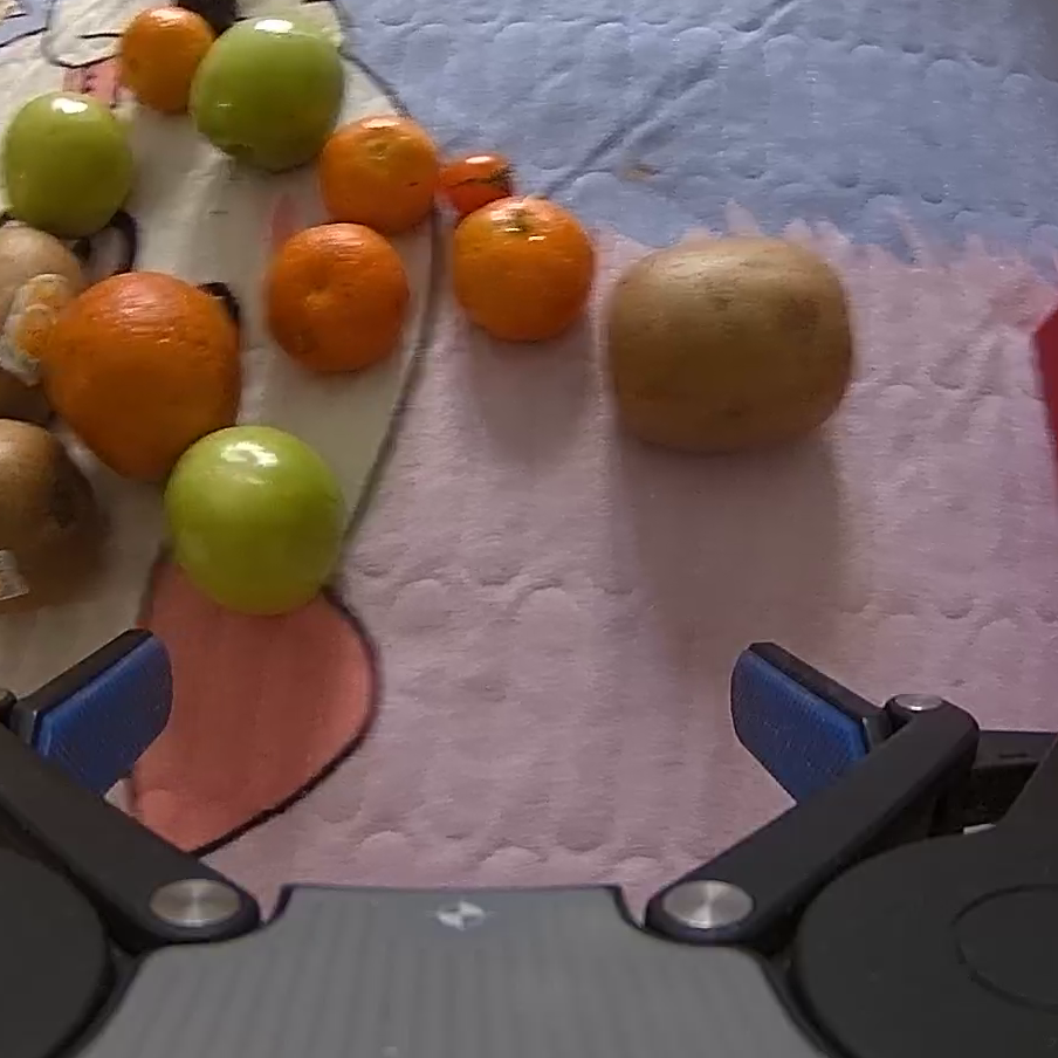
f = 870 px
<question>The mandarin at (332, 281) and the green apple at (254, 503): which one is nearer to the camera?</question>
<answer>The green apple.</answer>
